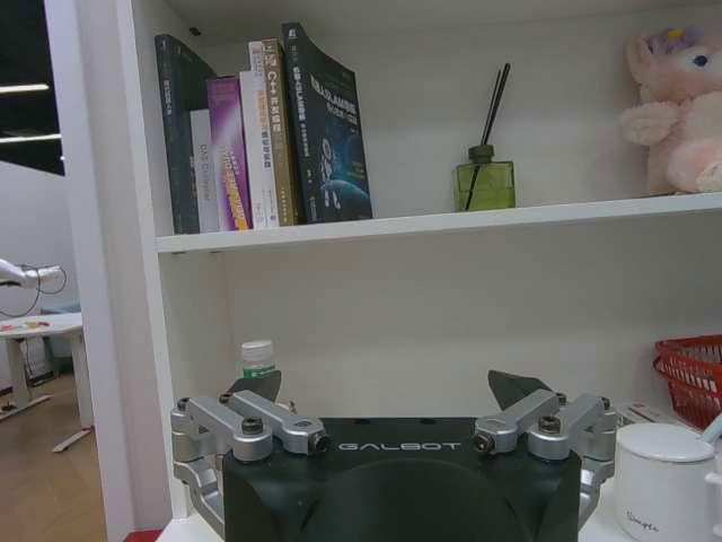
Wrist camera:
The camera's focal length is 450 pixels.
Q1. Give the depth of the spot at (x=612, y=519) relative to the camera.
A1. roughly 472 millimeters

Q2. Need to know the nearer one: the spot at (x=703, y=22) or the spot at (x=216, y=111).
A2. the spot at (x=216, y=111)

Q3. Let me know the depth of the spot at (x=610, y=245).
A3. roughly 748 millimeters

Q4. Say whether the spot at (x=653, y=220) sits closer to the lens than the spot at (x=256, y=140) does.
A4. no

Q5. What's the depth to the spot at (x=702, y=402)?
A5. roughly 647 millimeters

